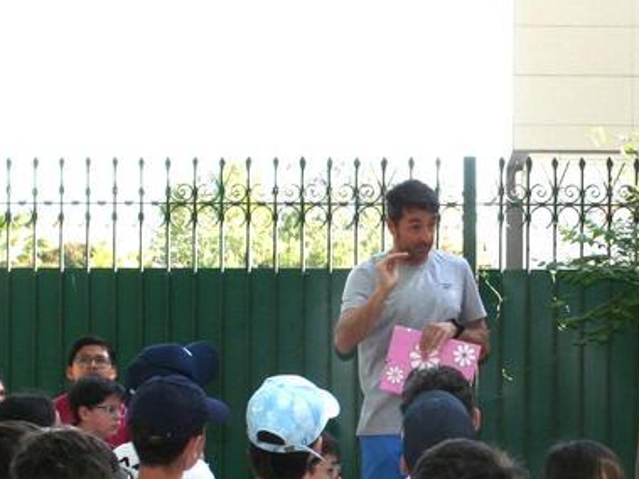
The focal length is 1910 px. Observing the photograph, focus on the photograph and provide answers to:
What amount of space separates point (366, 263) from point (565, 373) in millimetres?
3195

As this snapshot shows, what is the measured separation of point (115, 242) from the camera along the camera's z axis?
10.4m

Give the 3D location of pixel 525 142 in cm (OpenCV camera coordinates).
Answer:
(345, -162, 3211)

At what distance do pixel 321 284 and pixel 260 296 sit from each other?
0.35 m

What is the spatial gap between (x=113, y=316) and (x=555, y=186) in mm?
2528

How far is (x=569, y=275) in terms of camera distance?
390 inches

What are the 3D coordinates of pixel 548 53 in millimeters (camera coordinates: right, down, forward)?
(3843, -3115, 32122)

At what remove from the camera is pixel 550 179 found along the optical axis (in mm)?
10048

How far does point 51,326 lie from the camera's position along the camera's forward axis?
10.6m

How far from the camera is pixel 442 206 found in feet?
33.4

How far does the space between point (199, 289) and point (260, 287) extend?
1.09 ft

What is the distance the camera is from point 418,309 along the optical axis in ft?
24.0

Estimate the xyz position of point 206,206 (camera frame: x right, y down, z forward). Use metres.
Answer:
(-0.60, -0.17, 10.35)

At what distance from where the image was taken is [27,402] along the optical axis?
20.0 ft

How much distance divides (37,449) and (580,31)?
93.9 feet

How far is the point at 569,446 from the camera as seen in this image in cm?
462

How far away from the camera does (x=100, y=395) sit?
665cm
